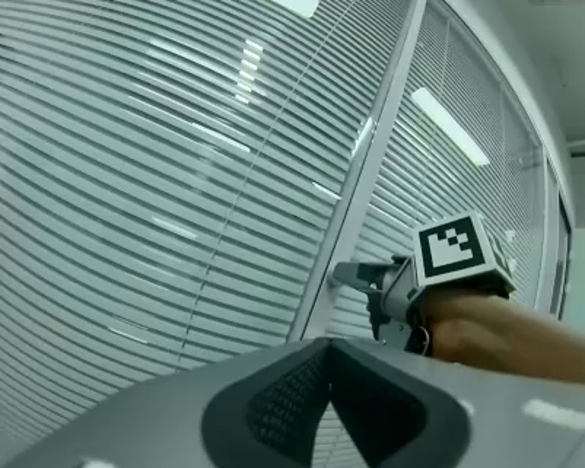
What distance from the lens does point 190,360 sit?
0.29 m

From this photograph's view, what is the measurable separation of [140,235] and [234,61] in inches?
12.29

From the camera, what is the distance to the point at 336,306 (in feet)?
1.20

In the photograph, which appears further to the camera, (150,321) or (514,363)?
(150,321)

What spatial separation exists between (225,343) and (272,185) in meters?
0.25

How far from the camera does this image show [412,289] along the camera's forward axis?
0.17 metres

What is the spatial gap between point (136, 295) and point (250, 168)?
0.804 ft

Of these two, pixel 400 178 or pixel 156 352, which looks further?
pixel 400 178

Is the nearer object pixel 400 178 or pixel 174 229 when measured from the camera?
pixel 174 229

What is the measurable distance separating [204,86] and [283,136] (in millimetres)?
152

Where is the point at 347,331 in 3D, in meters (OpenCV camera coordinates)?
(0.097, 0.180, 0.373)

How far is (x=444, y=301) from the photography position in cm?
15.0

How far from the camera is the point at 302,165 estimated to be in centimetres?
35.7

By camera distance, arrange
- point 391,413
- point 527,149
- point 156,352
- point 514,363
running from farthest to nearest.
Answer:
point 527,149 > point 156,352 > point 514,363 > point 391,413

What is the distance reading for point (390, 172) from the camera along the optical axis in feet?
1.33

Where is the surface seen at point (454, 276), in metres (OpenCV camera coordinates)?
(0.127, 0.035, 0.144)

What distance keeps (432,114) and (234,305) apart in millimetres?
630

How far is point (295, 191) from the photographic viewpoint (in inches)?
13.85

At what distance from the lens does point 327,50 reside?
37.4 centimetres

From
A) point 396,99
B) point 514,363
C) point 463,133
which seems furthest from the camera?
point 463,133

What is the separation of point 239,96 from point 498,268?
0.41m

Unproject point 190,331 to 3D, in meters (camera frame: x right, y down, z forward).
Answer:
(-0.151, 0.139, 0.299)

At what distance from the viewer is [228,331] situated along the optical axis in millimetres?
315
